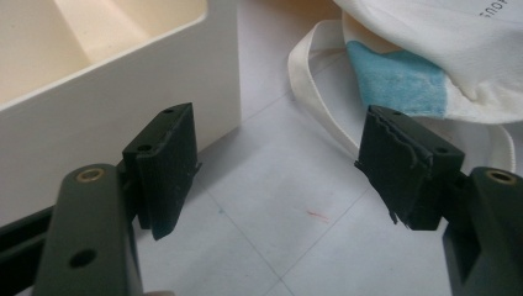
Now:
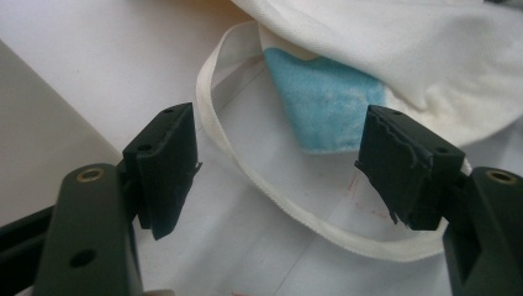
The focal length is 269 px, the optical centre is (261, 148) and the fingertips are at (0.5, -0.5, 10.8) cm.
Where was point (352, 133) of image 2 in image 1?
[416, 103]
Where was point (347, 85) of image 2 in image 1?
[415, 71]
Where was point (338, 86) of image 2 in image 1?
[408, 71]
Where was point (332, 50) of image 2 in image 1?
[409, 42]
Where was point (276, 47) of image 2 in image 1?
[358, 40]
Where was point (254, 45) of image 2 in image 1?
[335, 38]
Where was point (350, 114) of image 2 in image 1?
[416, 90]
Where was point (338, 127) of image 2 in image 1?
[405, 99]
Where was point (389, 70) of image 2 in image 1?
[451, 62]
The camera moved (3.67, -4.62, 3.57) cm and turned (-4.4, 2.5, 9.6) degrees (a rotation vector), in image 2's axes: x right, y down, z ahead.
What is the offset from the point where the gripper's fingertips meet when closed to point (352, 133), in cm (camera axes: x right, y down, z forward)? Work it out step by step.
Match in image 1: (416, 103)
Lens distortion: small
Corrected for the turn = (416, 103) rotated by (4.4, -2.5, -9.6) degrees = (392, 58)
Parallax in y = 58 - 133 = -75 px
Pixels from centre = 58 - 148 = -90 px
Depth = (focal length * move down - pixels from centre * move ahead) / parallax = (269 * (-4.62) - (-90) * 3.57) / (-75) = (-1242.78 - (-321.3)) / (-75) = -921.48 / (-75) = 12.3 cm
Right of the camera = (x - centre x) * depth / focal length = (352 - 261) * 12.3 / 269 = 4.2 cm
Down from the camera = (y - centre y) * depth / focal length = (133 - 148) * 12.3 / 269 = -0.7 cm
From the fingertips = (right, down, depth) - fingertips = (4.2, -0.7, 12.3) - (0.5, -0.5, 10.8) = (3.7, -0.2, 1.5) cm
Is that point where the fingertips would close? no
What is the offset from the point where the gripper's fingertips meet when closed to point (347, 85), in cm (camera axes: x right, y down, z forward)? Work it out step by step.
Match in image 1: (415, 71)
Lens distortion: small
Corrected for the turn = (415, 71) rotated by (4.4, -2.5, -9.6) degrees = (387, 26)
Parallax in y = 26 - 85 = -59 px
Pixels from centre = 26 - 148 = -122 px
Depth = (focal length * move down - pixels from centre * move ahead) / parallax = (269 * (-4.62) - (-122) * 3.57) / (-59) = (-1242.78 - (-435.54)) / (-59) = -807.24 / (-59) = 13.7 cm
Right of the camera = (x - centre x) * depth / focal length = (347 - 261) * 13.7 / 269 = 4.4 cm
Down from the camera = (y - centre y) * depth / focal length = (85 - 148) * 13.7 / 269 = -3.2 cm
From the fingertips = (right, down, depth) - fingertips = (4.4, -3.2, 13.7) - (0.5, -0.5, 10.8) = (3.9, -2.7, 2.9) cm
Is that point where the fingertips would close? no
